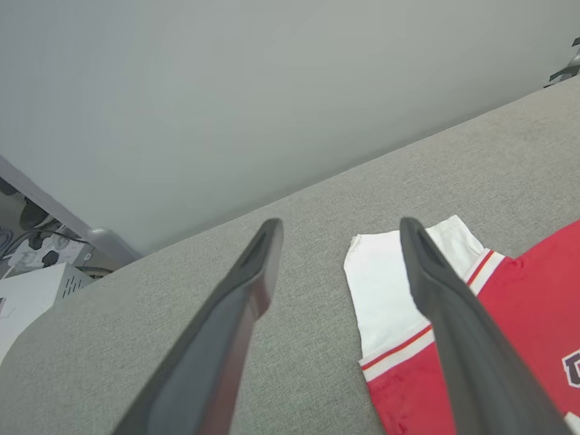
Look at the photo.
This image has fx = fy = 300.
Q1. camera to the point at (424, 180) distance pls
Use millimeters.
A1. Roughly 350 millimetres.

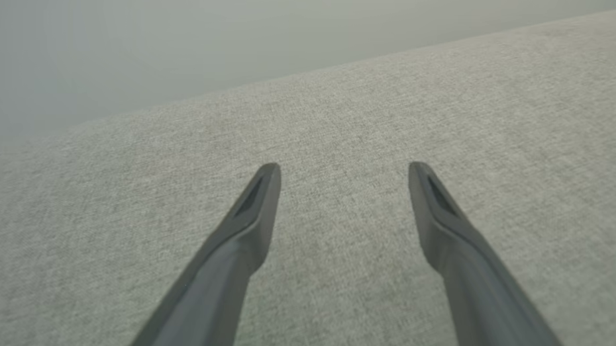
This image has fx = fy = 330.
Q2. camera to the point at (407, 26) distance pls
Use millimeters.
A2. Roughly 505 millimetres.

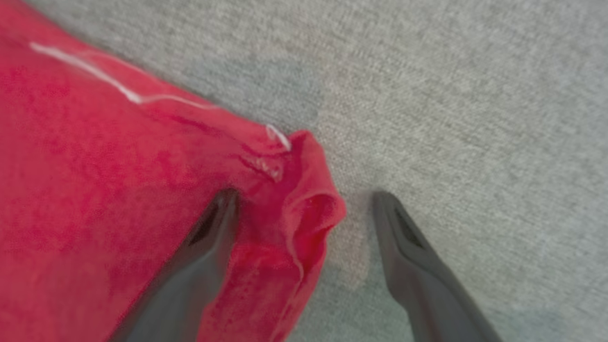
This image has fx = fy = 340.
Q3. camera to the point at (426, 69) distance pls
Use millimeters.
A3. Roughly 87 millimetres.

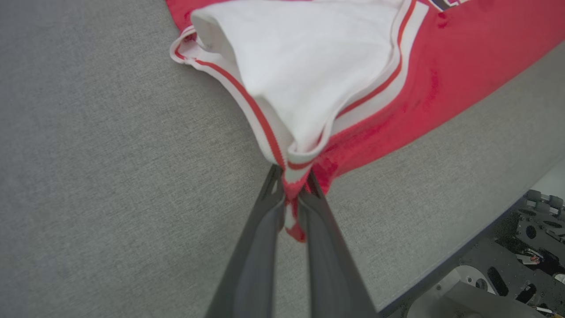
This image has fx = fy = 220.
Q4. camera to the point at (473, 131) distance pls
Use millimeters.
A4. Roughly 189 millimetres.

